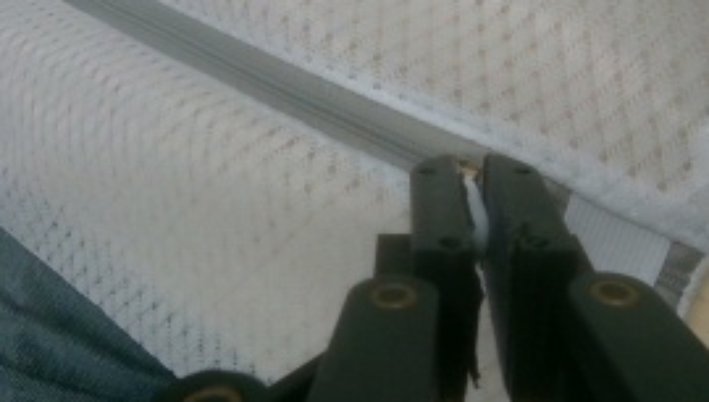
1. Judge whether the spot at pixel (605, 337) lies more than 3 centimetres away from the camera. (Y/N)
Y.
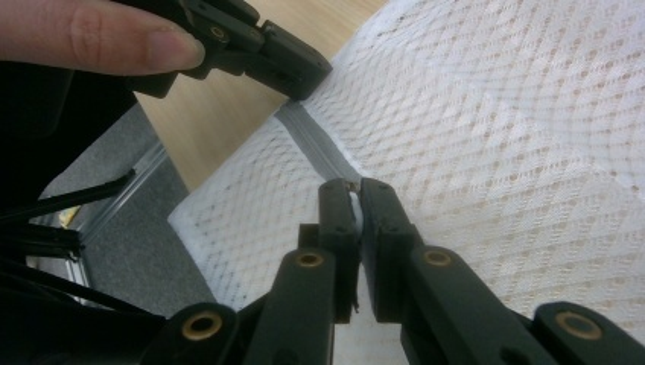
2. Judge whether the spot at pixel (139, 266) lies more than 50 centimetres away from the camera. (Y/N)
Y.
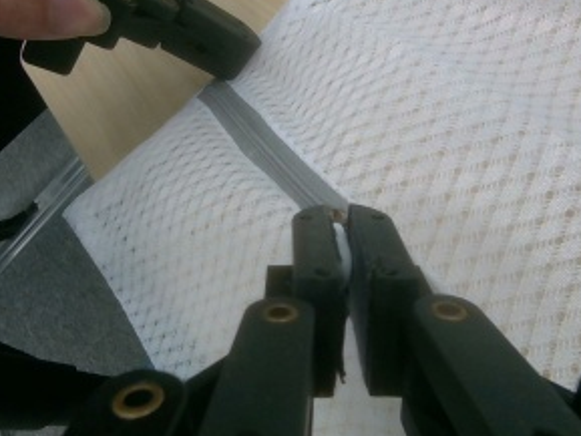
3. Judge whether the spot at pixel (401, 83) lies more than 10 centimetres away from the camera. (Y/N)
Y.
